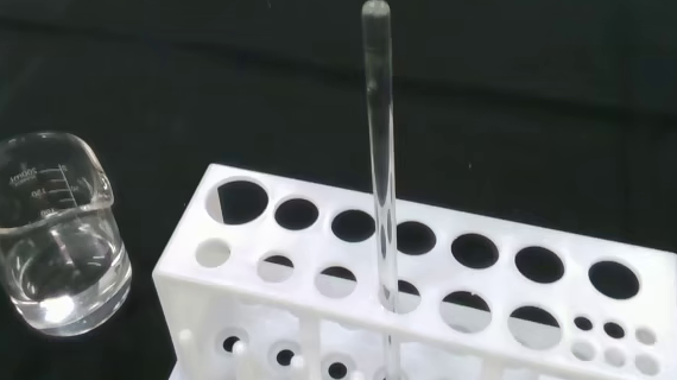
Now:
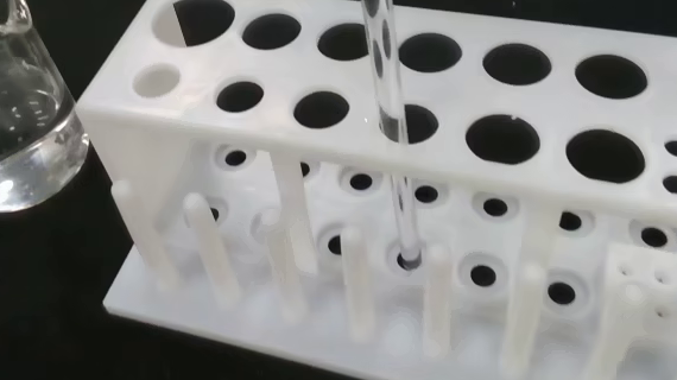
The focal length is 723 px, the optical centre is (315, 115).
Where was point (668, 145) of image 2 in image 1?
[576, 320]
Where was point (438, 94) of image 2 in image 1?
[420, 272]
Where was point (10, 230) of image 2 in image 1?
[70, 352]
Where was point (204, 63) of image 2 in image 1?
[248, 239]
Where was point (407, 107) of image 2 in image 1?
[399, 282]
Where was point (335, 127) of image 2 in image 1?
[347, 298]
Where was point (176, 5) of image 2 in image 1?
[220, 187]
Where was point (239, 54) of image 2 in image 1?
[273, 232]
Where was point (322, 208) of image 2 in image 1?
[326, 341]
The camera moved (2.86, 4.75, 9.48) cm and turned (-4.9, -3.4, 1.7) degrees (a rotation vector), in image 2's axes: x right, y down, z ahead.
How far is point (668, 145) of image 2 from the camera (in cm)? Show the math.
Same point in image 1: (576, 320)
Lens distortion: small
Corrected for the turn = (576, 320) rotated by (4.9, 3.4, -1.7) degrees = (625, 250)
Parallax in y = 250 - 145 = 105 px
Pixels from centre = 250 - 115 = 135 px
Depth = (focal length · move down - pixels from centre · move ahead) / parallax = (723 · 4.75 - 135 · 9.48) / 105 = (3434.25 - 1279.8) / 105 = 2154.45 / 105 = 20.5 cm
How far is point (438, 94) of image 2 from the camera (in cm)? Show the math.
Same point in image 1: (420, 272)
Lens distortion: small
Corrected for the turn = (420, 272) rotated by (4.9, 3.4, -1.7) degrees = (466, 206)
Parallax in y = 206 - 94 = 112 px
Pixels from centre = 206 - 115 = 91 px
Depth = (focal length · move down - pixels from centre · move ahead) / parallax = (723 · 4.75 - 91 · 9.48) / 112 = (3434.25 - 862.68) / 112 = 2571.57 / 112 = 23.0 cm
